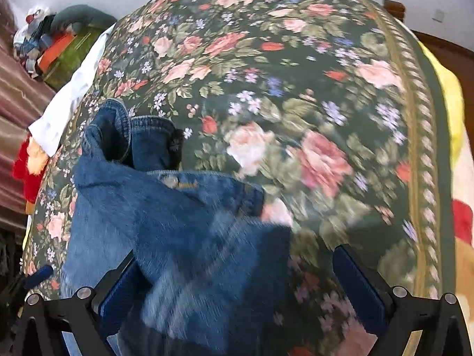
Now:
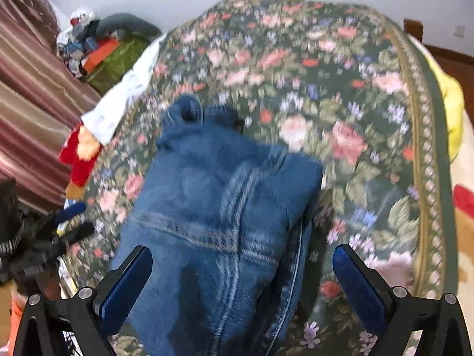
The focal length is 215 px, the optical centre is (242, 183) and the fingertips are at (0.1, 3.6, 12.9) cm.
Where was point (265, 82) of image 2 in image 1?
[210, 75]
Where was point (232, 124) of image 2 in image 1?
[165, 141]
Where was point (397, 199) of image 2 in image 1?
[391, 244]
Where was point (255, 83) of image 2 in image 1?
[198, 78]
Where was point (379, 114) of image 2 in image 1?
[365, 117]
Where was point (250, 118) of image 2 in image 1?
[189, 129]
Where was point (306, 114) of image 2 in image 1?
[265, 121]
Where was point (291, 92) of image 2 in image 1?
[244, 89]
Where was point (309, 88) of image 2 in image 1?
[268, 83]
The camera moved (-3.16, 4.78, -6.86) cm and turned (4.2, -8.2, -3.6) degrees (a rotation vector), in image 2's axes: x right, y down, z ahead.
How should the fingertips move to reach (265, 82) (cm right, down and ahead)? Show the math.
In image 1: (210, 75)
Lens distortion: too large to triangulate
Depth by eye ≈ 30.5 cm
Right of the camera ≈ 3.6 cm
Down from the camera ≈ -15.5 cm
Offset = (right, down, depth) − fingertips = (3.6, -15.5, 30.5) − (0.1, 3.6, 12.9) = (3.5, -19.1, 17.6) cm
Between the fingers? no
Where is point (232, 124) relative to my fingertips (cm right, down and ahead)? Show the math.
In image 1: (165, 141)
Lens distortion: too large to triangulate
Depth by eye ≈ 28.9 cm
Right of the camera ≈ -1.3 cm
Down from the camera ≈ -8.1 cm
Offset = (right, down, depth) − fingertips = (-1.3, -8.1, 28.9) − (0.1, 3.6, 12.9) = (-1.4, -11.7, 16.0) cm
Between the fingers? no
